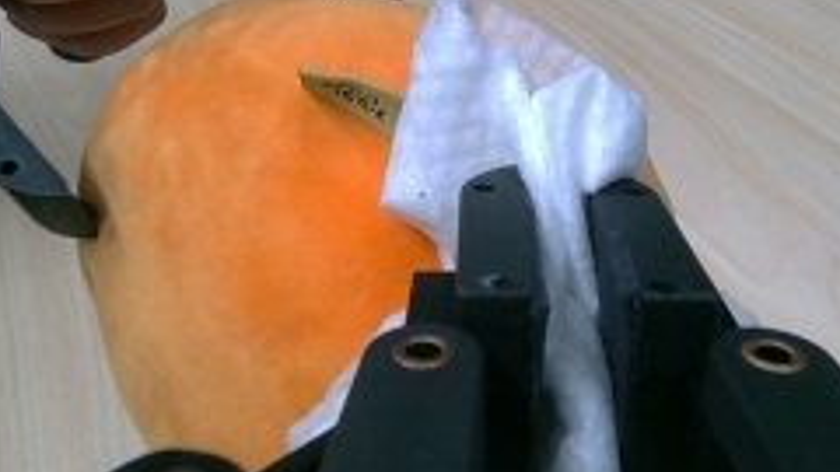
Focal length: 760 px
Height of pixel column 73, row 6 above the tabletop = 0.096 meters
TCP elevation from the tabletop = 0.099 meters
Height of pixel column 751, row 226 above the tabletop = 0.000 meters
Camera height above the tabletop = 0.181 meters
